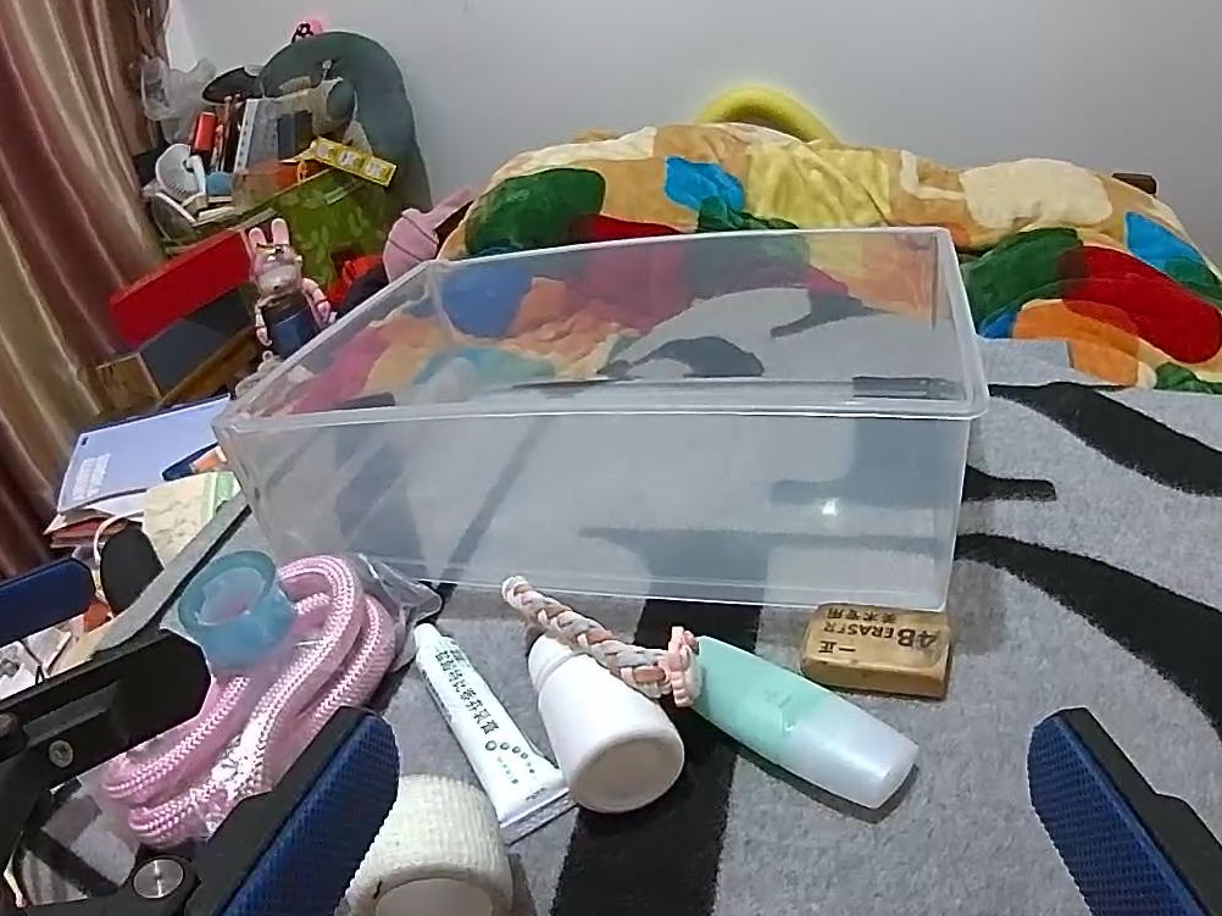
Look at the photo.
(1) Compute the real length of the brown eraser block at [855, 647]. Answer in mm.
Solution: 40 mm end to end.
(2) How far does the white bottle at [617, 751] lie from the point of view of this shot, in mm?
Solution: Maybe 164 mm.
